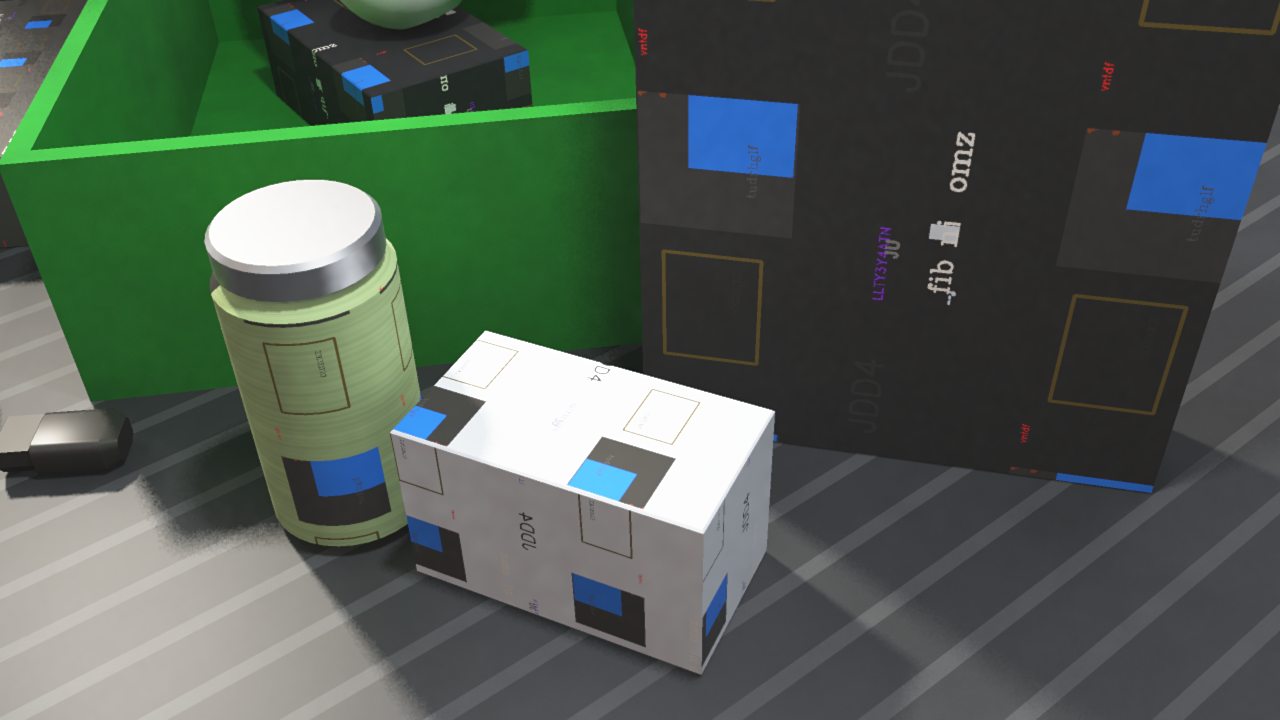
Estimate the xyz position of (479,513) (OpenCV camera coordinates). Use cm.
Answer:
(-5.6, 5.3, 42.2)

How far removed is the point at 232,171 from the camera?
0.49 meters

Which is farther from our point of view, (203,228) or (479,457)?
(203,228)

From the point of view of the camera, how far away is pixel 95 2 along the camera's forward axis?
0.60m

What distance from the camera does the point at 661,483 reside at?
393mm

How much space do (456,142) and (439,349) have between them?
0.346 feet

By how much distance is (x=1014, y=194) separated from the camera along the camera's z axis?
0.42 metres

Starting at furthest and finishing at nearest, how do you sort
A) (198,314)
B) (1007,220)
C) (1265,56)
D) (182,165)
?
(198,314) → (182,165) → (1007,220) → (1265,56)

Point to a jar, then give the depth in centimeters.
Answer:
(317,352), 40.8 centimeters

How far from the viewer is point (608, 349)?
0.57 m

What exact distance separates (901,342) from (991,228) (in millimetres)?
60

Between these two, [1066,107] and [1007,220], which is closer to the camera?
[1066,107]

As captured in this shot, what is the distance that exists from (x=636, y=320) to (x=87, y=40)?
11.27 inches

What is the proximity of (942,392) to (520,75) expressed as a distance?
331mm

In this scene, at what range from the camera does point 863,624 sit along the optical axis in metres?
0.44

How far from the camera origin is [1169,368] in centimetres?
44.7

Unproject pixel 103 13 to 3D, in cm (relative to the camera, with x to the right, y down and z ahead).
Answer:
(-26.2, -16.9, 59.3)

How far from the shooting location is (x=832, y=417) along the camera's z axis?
0.50m
